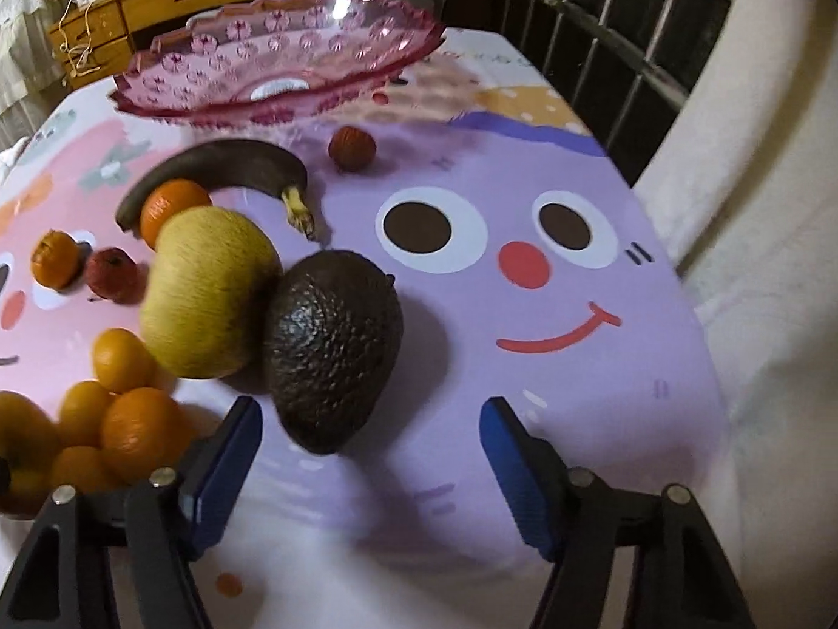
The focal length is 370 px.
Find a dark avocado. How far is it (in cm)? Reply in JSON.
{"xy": [334, 347], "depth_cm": 12.7}
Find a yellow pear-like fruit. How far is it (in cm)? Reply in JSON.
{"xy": [209, 292], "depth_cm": 12.4}
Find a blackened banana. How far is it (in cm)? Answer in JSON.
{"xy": [215, 171], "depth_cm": 21.4}
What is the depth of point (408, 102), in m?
0.284
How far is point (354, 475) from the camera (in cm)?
14.8
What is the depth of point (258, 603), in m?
0.117
